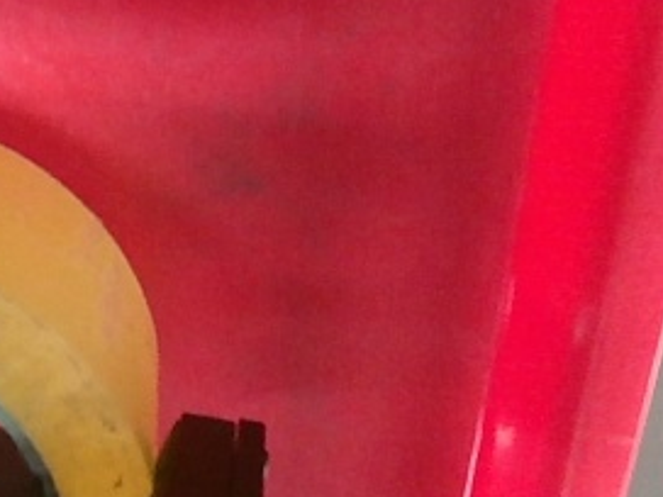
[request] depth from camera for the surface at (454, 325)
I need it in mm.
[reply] 232
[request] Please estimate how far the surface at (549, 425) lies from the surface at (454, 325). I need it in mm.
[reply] 30
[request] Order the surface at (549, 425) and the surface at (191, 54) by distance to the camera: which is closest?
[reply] surface at (191, 54)
